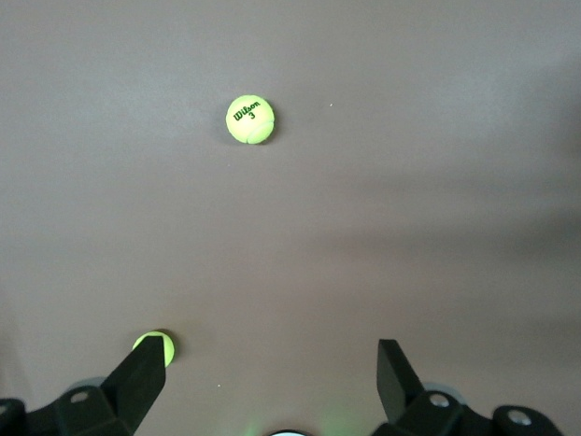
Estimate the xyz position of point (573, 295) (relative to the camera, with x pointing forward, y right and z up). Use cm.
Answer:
(61.4, 48.9, -13.4)

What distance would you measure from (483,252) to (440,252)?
0.073m

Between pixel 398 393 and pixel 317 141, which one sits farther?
pixel 317 141

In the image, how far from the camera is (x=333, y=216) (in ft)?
1.934

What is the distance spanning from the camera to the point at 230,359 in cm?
64.8

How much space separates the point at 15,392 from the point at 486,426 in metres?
0.844

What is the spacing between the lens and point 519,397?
2.160 ft

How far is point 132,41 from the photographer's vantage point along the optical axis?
53.7cm

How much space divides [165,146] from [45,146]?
0.191 meters

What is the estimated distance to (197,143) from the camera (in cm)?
56.7

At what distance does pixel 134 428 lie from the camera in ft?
0.413

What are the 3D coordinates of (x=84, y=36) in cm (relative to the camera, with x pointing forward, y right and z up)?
(53.6, -30.4, 26.8)

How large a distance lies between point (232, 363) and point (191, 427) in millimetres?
161

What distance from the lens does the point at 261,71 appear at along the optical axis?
543 mm

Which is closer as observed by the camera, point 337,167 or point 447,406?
point 447,406

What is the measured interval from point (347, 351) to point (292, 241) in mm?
227

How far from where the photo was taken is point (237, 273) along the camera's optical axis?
0.613m

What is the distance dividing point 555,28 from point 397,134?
26.8 cm

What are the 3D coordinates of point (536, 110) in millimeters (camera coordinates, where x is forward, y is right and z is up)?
(550, 379, 165)

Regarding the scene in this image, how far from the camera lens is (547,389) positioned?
0.654m

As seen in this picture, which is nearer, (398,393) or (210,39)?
(398,393)
